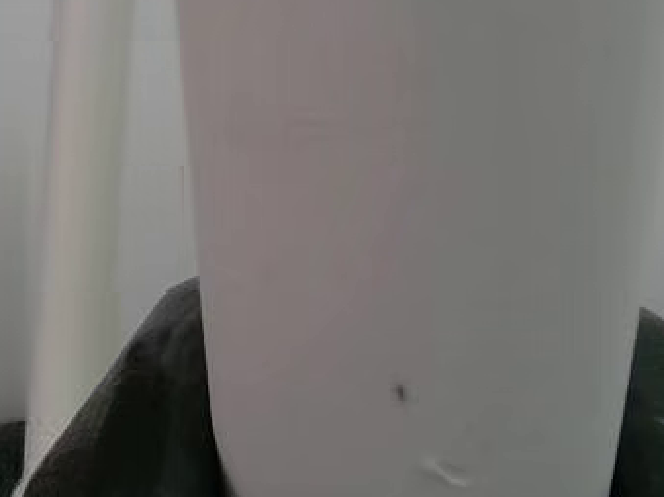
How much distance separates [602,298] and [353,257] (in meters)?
0.018

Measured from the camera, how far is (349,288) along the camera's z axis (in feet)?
0.176

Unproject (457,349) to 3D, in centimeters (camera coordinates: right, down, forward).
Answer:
(0.9, 0.7, 5.4)

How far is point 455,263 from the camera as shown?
0.053m

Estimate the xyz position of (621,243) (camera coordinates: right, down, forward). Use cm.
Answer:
(2.1, 0.0, 5.7)

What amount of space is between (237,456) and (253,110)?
26mm

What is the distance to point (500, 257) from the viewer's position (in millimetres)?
53

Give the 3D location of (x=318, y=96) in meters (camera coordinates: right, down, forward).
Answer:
(-0.001, -0.010, 0.053)

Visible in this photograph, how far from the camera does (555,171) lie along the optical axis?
54mm

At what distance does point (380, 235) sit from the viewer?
5.3 centimetres

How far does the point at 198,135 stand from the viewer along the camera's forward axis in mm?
59

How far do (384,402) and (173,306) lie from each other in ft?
0.094

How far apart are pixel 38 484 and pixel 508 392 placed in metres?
0.035

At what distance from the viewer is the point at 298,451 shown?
0.188 ft

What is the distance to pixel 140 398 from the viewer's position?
0.062 metres

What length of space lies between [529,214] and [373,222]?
0.011 metres

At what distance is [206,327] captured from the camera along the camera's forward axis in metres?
0.063
